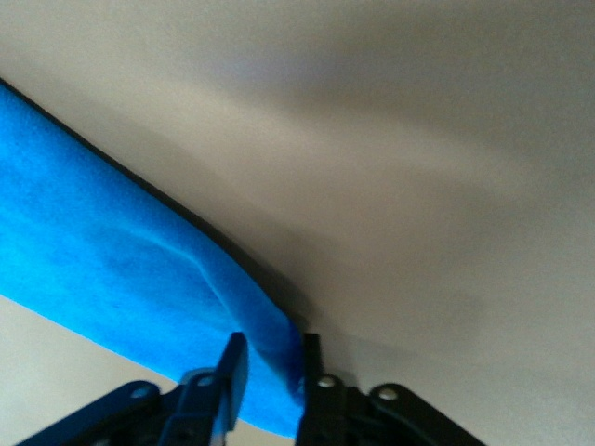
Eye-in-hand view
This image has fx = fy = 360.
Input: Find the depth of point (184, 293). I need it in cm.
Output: ~16.0 cm
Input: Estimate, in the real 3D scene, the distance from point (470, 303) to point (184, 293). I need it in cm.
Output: ~11.6 cm
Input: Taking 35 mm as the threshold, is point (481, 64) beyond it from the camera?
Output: yes
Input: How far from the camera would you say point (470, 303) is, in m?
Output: ~0.123 m
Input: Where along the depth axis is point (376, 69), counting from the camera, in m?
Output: ~0.095 m
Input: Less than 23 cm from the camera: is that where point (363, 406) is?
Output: yes
